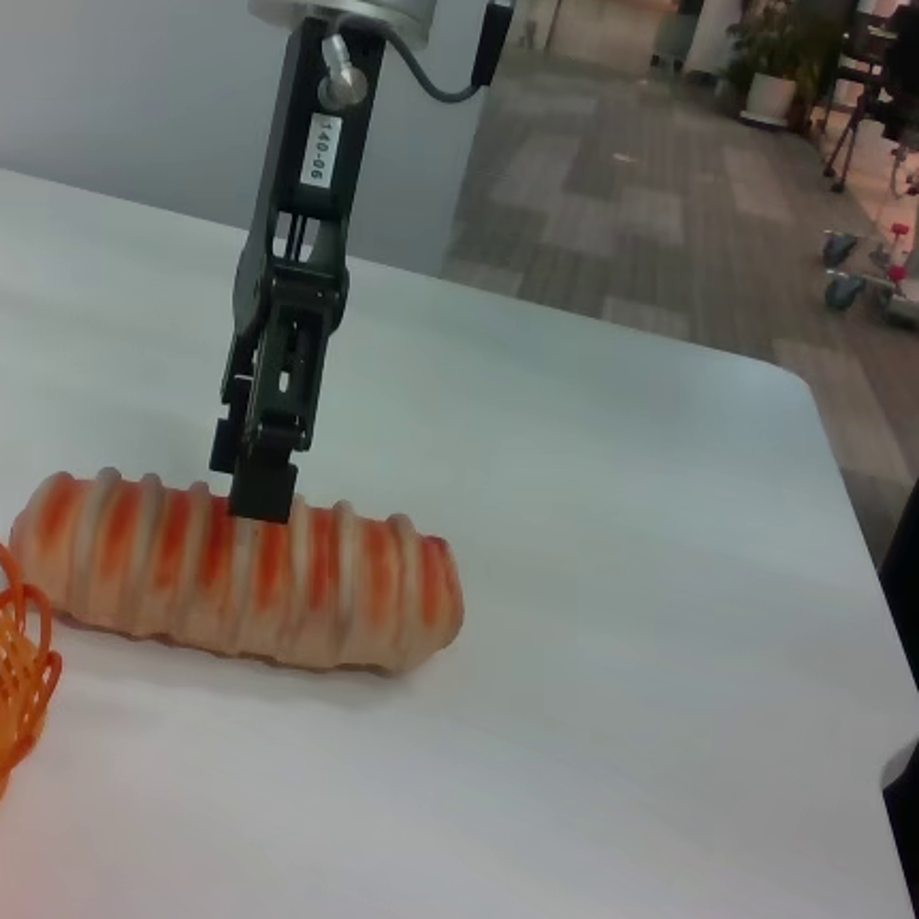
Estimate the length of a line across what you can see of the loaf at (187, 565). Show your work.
Real size ≈ 15.1 cm
Edge pixels: (12, 540), (462, 606)
Apparent size = √((462 − 12)² + (606 − 540)²) = 455 px
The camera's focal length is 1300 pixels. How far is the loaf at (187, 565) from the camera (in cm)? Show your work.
Depth = focal length × real size ÷ apparent size = 1300 × 15.1 ÷ 455 = 43.1 cm
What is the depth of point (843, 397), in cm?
259.4
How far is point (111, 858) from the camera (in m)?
0.351
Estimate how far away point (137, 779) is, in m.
0.380
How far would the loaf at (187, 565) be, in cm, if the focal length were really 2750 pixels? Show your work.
Depth = focal length × real size ÷ apparent size = 2750 × 15.1 ÷ 455 = 91.3 cm
